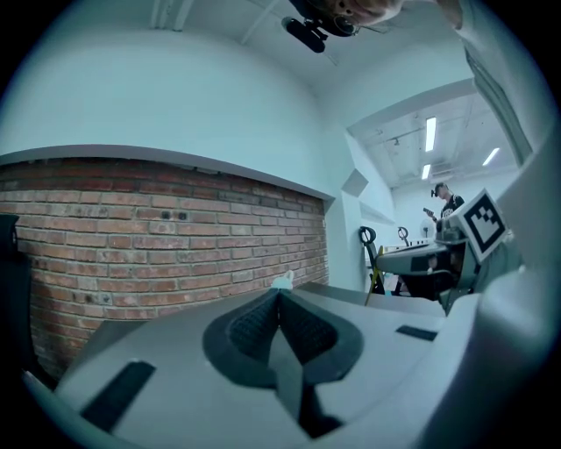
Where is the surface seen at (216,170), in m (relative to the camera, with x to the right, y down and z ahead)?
(-0.322, -0.270, 0.600)

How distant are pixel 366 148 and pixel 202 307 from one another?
3727 millimetres

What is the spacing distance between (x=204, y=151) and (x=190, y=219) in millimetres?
295

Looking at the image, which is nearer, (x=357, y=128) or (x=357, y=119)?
(x=357, y=119)

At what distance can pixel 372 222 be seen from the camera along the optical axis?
228.5cm

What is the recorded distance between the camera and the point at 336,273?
1.031 meters

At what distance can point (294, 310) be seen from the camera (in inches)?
3.37

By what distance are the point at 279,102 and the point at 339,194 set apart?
0.889m

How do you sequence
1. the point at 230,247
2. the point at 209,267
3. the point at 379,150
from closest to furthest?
the point at 209,267 → the point at 230,247 → the point at 379,150

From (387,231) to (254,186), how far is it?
397.6cm

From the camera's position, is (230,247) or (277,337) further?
(230,247)

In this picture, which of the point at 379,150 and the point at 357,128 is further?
the point at 379,150

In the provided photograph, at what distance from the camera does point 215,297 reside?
20.56 inches

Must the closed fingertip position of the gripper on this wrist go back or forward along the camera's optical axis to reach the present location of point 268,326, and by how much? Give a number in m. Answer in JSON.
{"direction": "back", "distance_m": 0.021}

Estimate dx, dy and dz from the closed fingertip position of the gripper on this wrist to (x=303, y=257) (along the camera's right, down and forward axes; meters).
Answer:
(0.159, 0.183, 0.803)

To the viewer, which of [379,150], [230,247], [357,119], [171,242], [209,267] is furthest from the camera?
[379,150]

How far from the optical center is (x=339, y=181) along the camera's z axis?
1.028m

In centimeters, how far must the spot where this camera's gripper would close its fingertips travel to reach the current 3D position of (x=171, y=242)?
56.9

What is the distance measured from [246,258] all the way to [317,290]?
46.1cm

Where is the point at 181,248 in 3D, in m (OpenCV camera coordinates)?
(-0.414, 0.103, 0.472)

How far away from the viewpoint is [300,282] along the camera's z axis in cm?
85.6

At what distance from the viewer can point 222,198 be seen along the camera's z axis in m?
0.614

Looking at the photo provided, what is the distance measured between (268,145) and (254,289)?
0.796 m

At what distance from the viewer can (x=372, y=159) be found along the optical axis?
2.796m

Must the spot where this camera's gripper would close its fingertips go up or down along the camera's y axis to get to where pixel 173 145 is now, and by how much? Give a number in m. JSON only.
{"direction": "up", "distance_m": 0.353}

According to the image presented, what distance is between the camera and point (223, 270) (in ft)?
1.868

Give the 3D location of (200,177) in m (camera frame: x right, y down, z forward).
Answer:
(-0.380, -0.222, 0.555)
